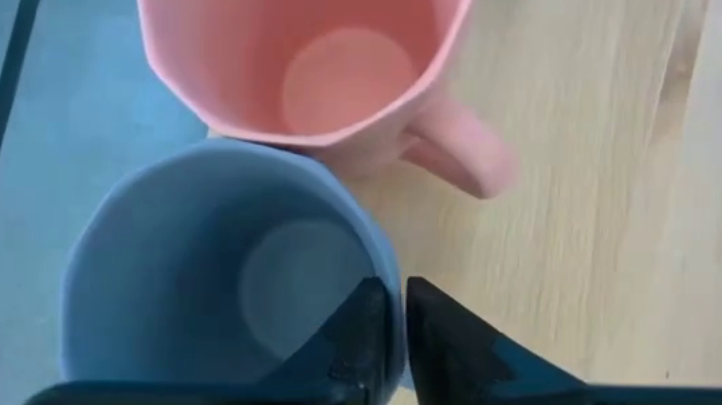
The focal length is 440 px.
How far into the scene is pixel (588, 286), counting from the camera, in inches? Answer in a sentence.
Looking through the camera, pixel (588, 286) is about 7.2 inches away.
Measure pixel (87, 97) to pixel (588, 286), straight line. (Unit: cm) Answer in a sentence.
The distance of pixel (87, 97) from pixel (588, 286) is about 149.2 centimetres.
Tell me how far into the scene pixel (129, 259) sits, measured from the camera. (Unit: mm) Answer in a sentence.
The estimated depth of pixel (129, 259) from the camera is 123 millimetres.
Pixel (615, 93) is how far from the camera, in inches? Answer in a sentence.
The depth of pixel (615, 93) is 7.4 inches.
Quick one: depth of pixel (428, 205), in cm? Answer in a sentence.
Pixel (428, 205) is at a depth of 19.2 centimetres.
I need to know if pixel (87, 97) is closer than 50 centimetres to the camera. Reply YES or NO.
NO.
